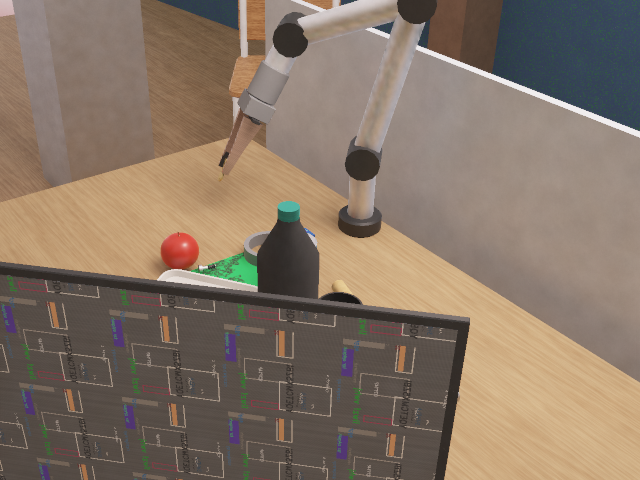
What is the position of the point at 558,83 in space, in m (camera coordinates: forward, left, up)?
(3.597, -1.098, 0.720)

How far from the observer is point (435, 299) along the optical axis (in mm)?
1414

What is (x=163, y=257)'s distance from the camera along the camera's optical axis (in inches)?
56.64

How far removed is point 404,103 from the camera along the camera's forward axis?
62.74 inches

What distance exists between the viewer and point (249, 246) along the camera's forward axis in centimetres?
151.7

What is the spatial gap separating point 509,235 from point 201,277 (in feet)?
1.908

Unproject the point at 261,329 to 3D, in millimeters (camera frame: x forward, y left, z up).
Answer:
(679, 51, -78)

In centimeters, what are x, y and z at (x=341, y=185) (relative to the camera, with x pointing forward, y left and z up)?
(185.9, -5.1, 13.0)

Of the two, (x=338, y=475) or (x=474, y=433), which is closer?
(x=338, y=475)

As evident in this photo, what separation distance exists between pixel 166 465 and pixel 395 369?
0.275m

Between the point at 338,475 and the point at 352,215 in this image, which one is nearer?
the point at 338,475

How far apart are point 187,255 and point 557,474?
0.732 meters

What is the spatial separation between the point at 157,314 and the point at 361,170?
0.872m

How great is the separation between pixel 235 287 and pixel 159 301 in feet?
2.402

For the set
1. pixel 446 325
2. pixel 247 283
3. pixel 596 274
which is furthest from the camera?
pixel 247 283

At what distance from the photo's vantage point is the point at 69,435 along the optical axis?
79.2 centimetres

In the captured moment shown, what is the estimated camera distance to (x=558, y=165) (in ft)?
4.379

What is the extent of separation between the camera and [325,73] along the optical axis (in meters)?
1.772

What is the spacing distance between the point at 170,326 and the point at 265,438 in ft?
0.492

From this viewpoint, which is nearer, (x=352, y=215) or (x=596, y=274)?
(x=596, y=274)

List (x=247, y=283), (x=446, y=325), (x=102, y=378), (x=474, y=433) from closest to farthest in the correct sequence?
(x=446, y=325) < (x=102, y=378) < (x=474, y=433) < (x=247, y=283)

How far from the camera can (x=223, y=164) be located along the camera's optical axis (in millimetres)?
1598

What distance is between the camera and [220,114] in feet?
12.921
